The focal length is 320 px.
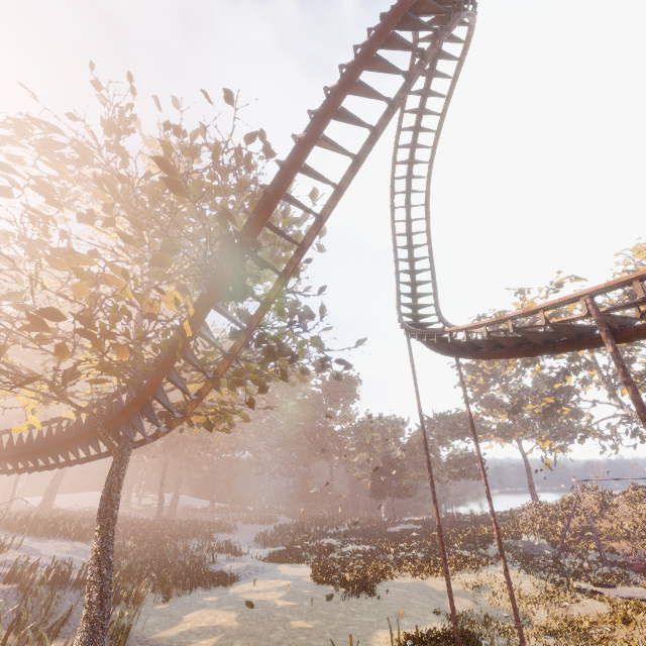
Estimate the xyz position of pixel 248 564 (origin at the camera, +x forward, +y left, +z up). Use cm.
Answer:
(2509, 576, -1878)

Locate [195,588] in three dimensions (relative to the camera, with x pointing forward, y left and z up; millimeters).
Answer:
(18703, 7394, -15401)

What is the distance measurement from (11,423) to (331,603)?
157ft

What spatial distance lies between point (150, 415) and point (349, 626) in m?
12.3

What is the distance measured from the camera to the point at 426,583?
19.3 meters

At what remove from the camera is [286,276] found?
897 centimetres

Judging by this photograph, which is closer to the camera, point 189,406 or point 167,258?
point 167,258

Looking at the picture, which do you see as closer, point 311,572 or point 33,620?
point 33,620

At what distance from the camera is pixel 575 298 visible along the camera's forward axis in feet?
23.7

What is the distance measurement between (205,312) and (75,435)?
8.70 m

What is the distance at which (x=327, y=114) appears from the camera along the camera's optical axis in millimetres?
8359

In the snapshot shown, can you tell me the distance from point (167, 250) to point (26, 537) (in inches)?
1215

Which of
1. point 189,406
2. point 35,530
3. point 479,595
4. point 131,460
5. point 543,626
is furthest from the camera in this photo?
point 131,460

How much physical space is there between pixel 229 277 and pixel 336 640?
14.3 meters

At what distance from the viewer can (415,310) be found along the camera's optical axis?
18.8 metres

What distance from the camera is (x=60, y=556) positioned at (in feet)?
71.4

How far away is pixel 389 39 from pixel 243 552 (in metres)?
35.8

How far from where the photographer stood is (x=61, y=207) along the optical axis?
28.7ft

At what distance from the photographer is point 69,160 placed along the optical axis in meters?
10.3

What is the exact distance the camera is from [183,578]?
66.4 feet

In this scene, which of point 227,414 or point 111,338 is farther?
point 227,414

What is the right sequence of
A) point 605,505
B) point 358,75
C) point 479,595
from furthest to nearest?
point 605,505
point 479,595
point 358,75

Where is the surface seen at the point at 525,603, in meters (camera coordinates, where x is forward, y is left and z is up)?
(16.48, -10.33, -14.30)
